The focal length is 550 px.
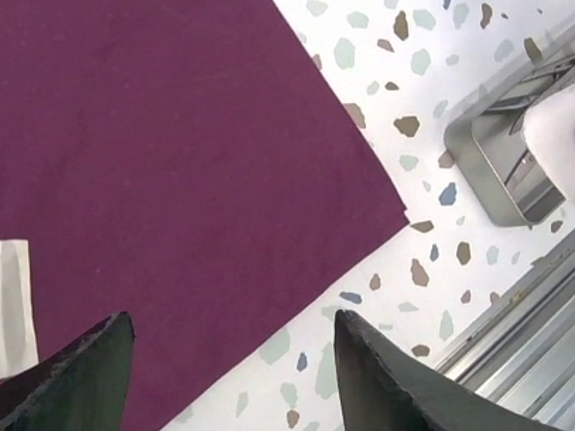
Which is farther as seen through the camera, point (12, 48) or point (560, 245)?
point (560, 245)

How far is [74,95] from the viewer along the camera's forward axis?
0.30m

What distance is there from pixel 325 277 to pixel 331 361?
5.4 cm

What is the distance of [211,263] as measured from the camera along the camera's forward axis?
32.3 cm

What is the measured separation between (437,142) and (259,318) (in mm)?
177

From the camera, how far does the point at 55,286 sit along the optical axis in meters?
0.29

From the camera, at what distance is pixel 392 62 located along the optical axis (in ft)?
1.25

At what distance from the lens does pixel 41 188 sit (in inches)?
11.50

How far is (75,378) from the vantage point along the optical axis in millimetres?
97

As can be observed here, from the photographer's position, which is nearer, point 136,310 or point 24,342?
point 24,342

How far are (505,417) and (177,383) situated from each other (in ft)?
0.85

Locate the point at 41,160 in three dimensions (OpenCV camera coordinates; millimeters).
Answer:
(-134, -30, 293)

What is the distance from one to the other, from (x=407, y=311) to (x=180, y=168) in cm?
17.8

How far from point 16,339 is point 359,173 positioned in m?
0.22

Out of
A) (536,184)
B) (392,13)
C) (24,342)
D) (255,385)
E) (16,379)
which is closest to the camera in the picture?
(16,379)

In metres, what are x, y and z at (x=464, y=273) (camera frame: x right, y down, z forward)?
(0.124, 0.041, 0.391)

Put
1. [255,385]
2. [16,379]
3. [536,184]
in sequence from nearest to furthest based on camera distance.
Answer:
[16,379], [255,385], [536,184]

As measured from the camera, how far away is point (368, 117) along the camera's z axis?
37.1 cm

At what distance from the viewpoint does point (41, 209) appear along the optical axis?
11.48 inches

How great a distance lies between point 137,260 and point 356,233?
0.454 feet

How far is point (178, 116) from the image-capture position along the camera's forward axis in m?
0.32

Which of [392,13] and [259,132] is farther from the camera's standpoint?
[392,13]

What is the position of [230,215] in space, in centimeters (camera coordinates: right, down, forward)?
(-3.4, 0.0, 33.0)
